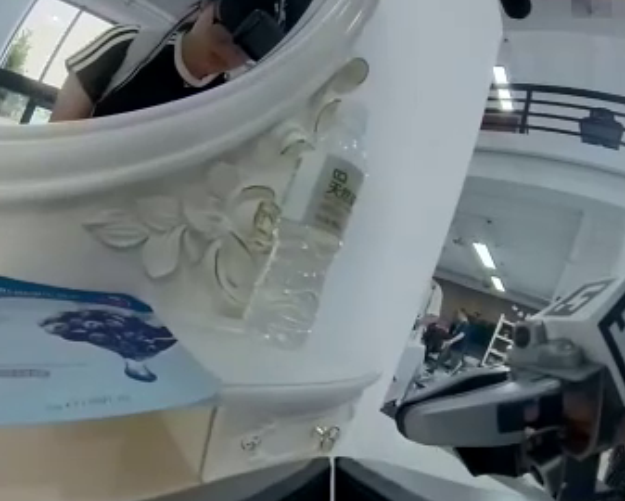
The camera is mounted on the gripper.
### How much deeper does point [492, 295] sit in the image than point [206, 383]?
around 4.167 metres

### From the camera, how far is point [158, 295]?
around 0.224 metres

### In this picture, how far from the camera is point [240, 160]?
around 0.255 metres

